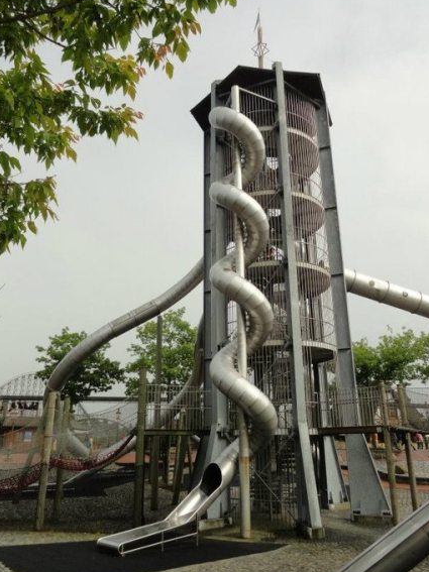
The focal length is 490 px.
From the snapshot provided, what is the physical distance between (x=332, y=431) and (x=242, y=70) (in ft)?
42.1

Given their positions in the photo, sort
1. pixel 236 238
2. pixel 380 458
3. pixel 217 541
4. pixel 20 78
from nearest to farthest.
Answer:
pixel 20 78
pixel 217 541
pixel 236 238
pixel 380 458

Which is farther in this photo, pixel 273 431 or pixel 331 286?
pixel 331 286

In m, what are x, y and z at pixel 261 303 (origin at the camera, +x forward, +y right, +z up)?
(13.43, 1.30, -0.47)

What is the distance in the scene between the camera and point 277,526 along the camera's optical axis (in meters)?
14.1

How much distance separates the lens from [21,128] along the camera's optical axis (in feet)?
15.4

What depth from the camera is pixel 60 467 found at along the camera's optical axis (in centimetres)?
1409

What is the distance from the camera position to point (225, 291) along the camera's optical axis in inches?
540

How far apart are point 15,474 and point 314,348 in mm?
9916

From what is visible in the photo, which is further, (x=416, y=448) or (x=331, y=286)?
(x=416, y=448)

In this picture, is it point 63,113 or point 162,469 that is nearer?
point 63,113

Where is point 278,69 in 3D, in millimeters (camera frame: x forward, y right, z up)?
(17454, 2262, 7710)

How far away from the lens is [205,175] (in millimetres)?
20025

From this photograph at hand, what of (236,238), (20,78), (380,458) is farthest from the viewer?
(380,458)

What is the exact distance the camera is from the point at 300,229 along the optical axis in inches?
693

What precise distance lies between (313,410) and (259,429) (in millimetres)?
2777

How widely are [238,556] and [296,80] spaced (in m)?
16.0

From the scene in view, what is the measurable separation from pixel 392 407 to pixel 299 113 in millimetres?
11143

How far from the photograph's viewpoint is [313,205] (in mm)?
17472

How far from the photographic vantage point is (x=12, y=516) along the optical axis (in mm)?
15562

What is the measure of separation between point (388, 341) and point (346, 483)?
2130cm

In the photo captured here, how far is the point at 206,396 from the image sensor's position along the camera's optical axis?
16935mm

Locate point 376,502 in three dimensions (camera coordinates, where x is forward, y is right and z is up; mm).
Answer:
(14514, 4799, -6445)
